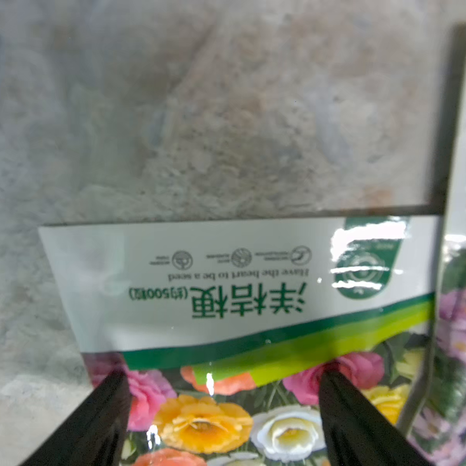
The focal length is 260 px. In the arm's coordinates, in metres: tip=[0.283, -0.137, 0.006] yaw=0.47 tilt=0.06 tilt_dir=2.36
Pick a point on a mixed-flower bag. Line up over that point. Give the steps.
Mixed-flower bag: pixel (239, 281)
Spot straight below the gripper: (224, 384)
Gap right in the image ≈ 0.004 m
Gap up in the image ≈ 0.044 m
Image right, in the arm's axes = (cos(yaw), sin(yaw)) = (cos(0.47), sin(0.47)) = (0.892, 0.453)
Image up, in the arm's axes = (-sin(yaw), cos(yaw)) = (-0.453, 0.892)
Move = gap right × image right + gap up × image up = 0.004 × (0.892, 0.453) + 0.044 × (-0.453, 0.892) = (-0.016, 0.041) m
New position = tip + move = (0.283, -0.137) + (-0.016, 0.041) = (0.267, -0.096) m
Length of the move = √((-0.016)² + 0.041²) = 0.044 m
Lined up before the move (within 0.02 m)? 0.044 ≥ 0.02, so no
